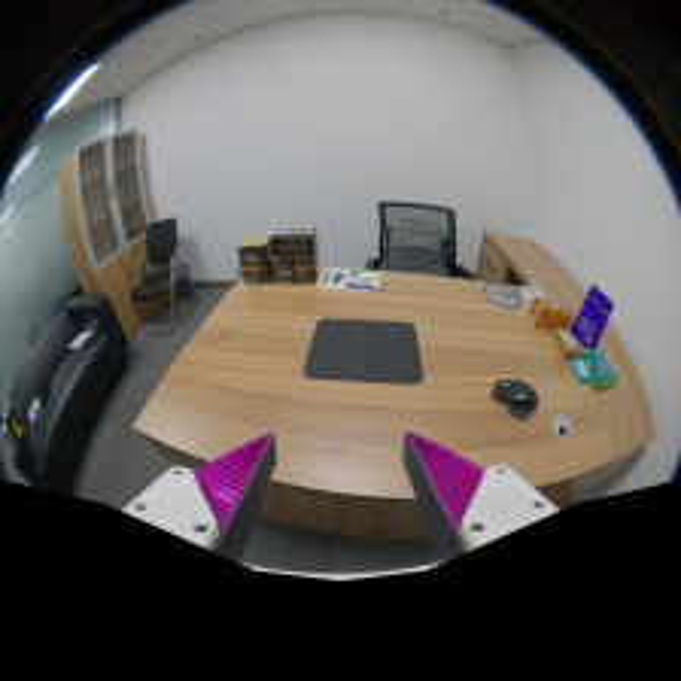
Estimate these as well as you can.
1. Do you know how wide the dark grey mouse mat at [366, 351] is?
Options: 141 millimetres | 259 millimetres
259 millimetres
2. which is nearer, the wooden table at [275, 390] or the dark grey mouse mat at [366, 351]
Options: the wooden table | the dark grey mouse mat
the wooden table
